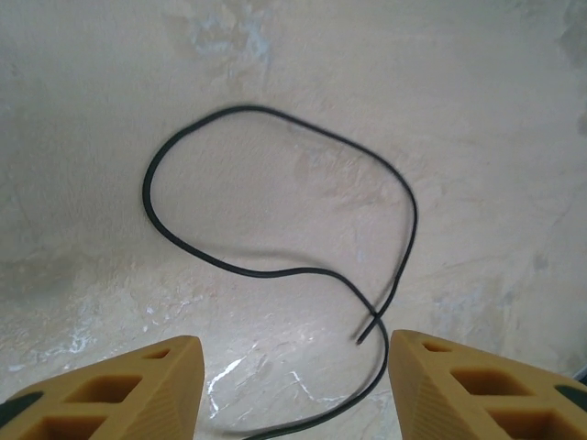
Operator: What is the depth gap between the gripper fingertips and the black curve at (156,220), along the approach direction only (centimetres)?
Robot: 7.2
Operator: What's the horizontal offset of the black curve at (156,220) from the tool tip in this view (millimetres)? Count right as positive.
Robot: -61
